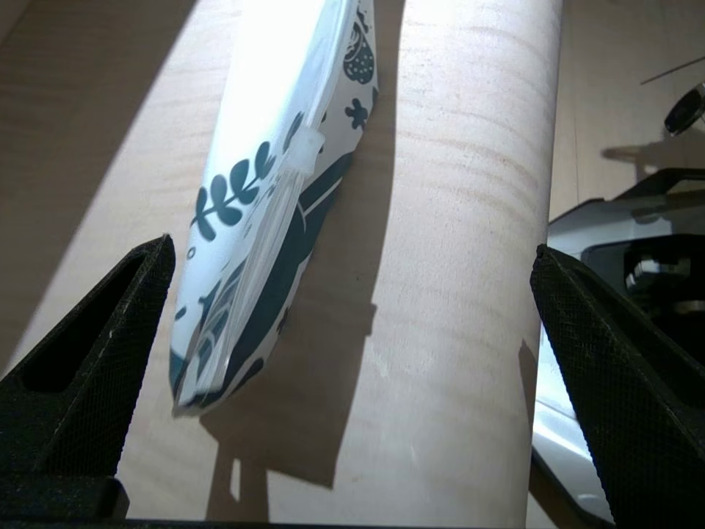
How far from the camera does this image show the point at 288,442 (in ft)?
0.53

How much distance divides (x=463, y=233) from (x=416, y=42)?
4.19 inches

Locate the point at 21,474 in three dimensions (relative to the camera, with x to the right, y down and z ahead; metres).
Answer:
(-0.043, 0.028, 0.059)

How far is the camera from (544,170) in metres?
0.21

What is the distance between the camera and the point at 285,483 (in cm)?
15.6

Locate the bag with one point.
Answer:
(266, 221)

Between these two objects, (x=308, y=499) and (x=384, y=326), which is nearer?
(x=308, y=499)

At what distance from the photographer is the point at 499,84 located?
0.715 feet

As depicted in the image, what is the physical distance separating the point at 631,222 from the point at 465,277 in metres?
0.66

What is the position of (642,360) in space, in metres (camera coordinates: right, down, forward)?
(0.052, 0.017, 0.089)

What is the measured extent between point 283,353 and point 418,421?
0.05 m

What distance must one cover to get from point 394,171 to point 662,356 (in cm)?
13.1

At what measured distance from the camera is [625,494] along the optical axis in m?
0.09

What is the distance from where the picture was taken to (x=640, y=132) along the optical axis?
111.4 centimetres

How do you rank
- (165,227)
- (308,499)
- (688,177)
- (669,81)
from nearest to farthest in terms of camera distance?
(308,499), (165,227), (688,177), (669,81)

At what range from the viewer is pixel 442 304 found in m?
0.17

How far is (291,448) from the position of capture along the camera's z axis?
16.0 cm

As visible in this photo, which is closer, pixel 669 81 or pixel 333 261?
pixel 333 261
